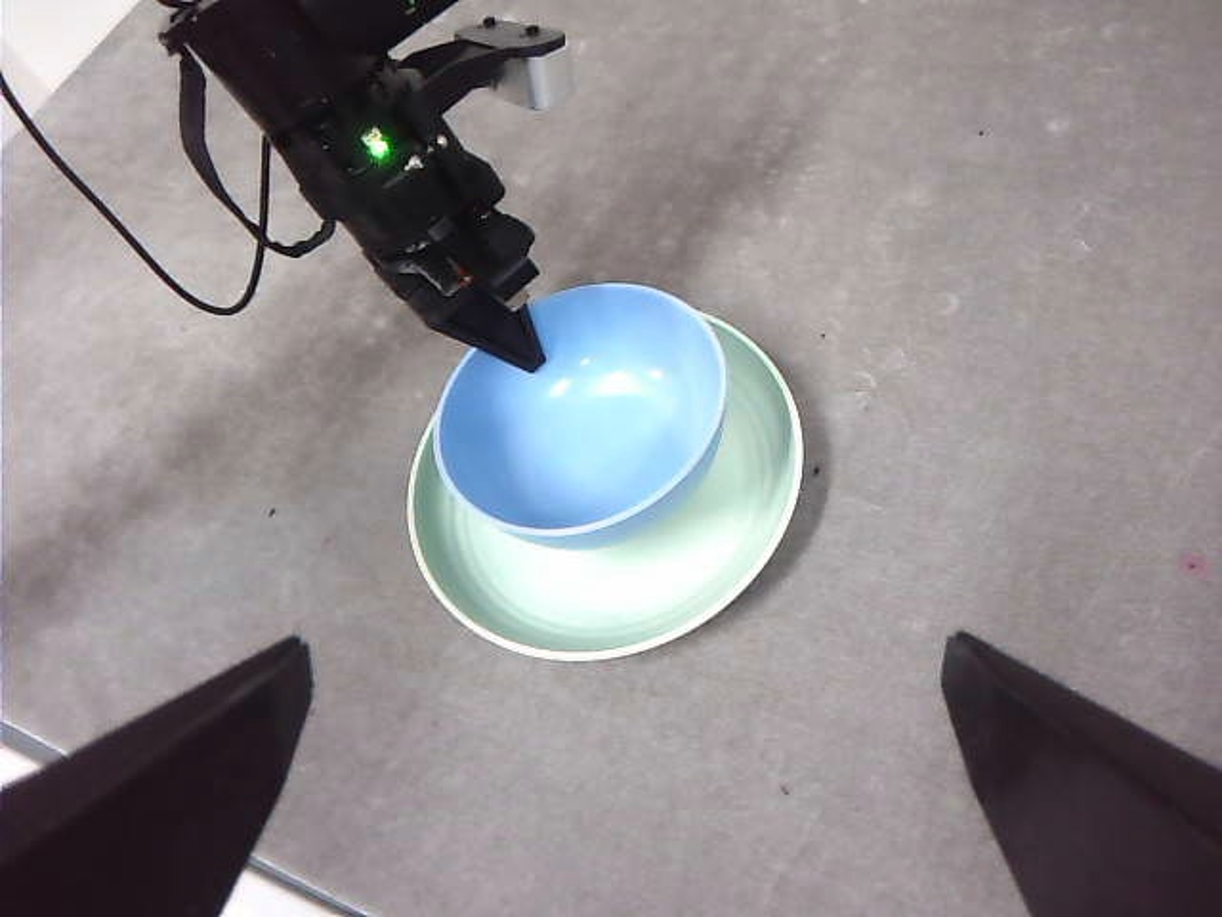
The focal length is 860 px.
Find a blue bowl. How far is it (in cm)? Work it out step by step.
Pixel: (575, 449)
Opposite edges: (471, 505), (707, 327)
Size in pixels = √((707 − 471)² + (505 − 327)²) = 296 px
Actual size ≈ 13.5 cm
Distance from the camera = focal length × actual size ÷ size in pixels = 860 × 13.5 ÷ 296 = 39.2 cm
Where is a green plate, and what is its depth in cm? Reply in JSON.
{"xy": [625, 597], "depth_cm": 41.1}
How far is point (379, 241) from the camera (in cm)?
35.0
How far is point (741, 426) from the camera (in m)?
0.441
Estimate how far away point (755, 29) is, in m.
0.597
